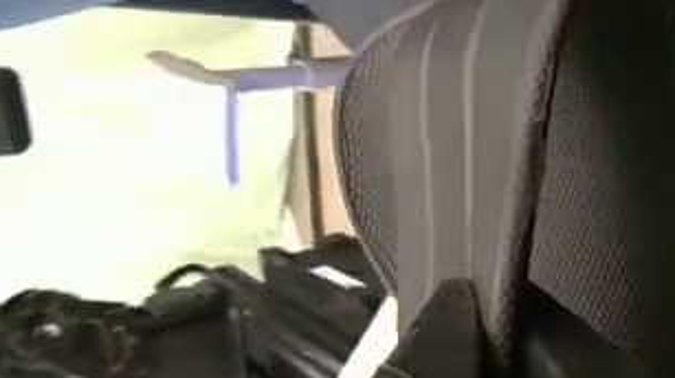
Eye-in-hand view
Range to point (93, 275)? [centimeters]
183.7 centimeters.
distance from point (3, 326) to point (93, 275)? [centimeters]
150.6 centimeters.
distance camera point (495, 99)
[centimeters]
10.3 centimeters.
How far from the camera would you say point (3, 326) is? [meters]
0.397 meters.
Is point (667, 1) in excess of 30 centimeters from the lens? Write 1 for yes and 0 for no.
0
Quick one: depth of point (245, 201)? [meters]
1.927 meters.
